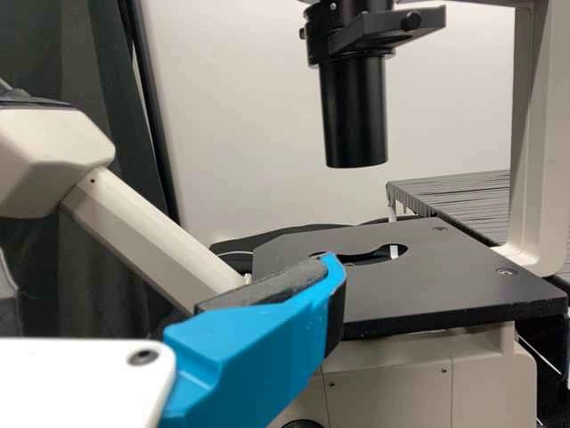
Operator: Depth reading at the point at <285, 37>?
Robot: 104.6 centimetres
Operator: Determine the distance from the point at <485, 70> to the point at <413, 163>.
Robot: 28.9 centimetres
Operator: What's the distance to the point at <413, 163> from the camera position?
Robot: 110.0 centimetres
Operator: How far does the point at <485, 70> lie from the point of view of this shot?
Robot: 103.5 centimetres
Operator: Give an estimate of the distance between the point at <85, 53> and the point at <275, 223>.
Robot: 66.0 centimetres
